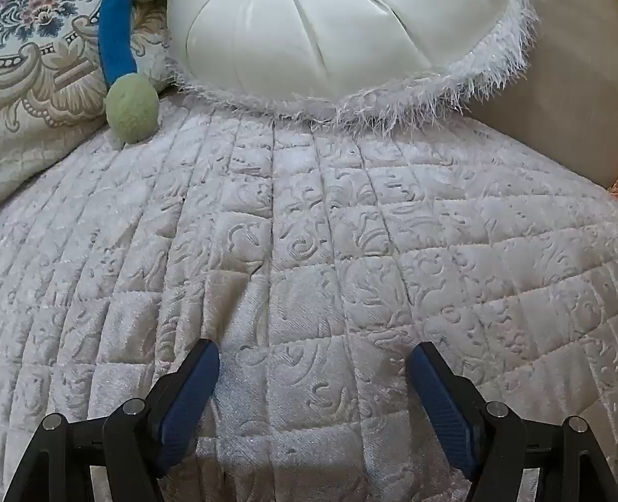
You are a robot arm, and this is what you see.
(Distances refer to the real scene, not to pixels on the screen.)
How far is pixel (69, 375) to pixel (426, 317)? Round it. Roughly 16cm in a straight line.
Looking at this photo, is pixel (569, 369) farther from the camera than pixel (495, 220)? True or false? false
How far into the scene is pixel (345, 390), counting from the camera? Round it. 10cm or so.
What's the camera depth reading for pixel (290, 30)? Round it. 18cm from the camera.
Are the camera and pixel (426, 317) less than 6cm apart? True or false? false
